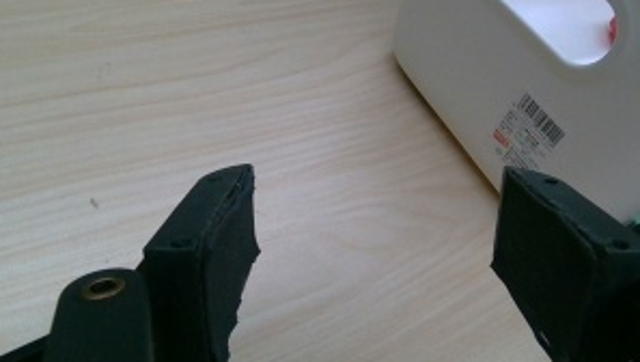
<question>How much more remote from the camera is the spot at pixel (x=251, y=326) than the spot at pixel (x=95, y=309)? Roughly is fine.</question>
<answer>~0.12m</answer>
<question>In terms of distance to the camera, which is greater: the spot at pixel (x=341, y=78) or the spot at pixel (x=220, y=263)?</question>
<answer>the spot at pixel (x=341, y=78)</answer>
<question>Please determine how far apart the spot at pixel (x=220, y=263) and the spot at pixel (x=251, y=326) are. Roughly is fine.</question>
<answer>~0.11m</answer>
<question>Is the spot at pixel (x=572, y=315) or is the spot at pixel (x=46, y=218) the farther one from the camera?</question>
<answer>the spot at pixel (x=46, y=218)</answer>
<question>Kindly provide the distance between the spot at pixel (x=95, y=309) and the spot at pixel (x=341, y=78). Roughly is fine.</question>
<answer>~0.23m</answer>
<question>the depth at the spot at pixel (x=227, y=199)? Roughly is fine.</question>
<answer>~0.09m</answer>
